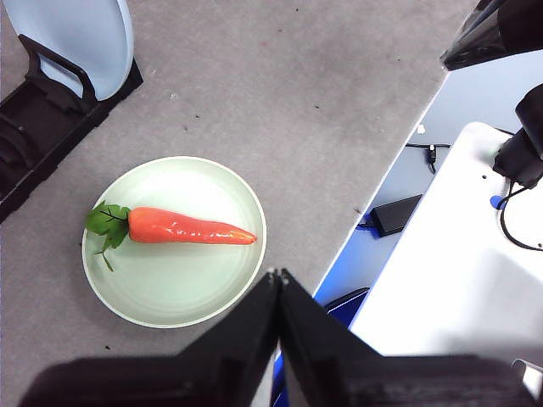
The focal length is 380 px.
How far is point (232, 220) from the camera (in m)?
0.460
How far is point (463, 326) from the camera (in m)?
0.427
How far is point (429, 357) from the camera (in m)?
0.058
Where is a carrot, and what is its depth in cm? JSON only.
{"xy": [148, 225], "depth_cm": 41.2}
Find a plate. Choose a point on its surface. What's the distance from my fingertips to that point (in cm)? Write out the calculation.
Where the fingertips would meet: pixel (277, 281), depth ≈ 13.3 cm
Plate: pixel (163, 284), depth ≈ 42.9 cm
Forward = object depth - fingertip depth = 42.9 - 13.3 = 29.6 cm
Right of the fingertips ≈ -12.7 cm
Down from the fingertips ≈ 6.3 cm
Straight-line distance = √(forward² + right² + down²) = √(29.6² + (-12.7)² + 6.3²) = 32.8 cm
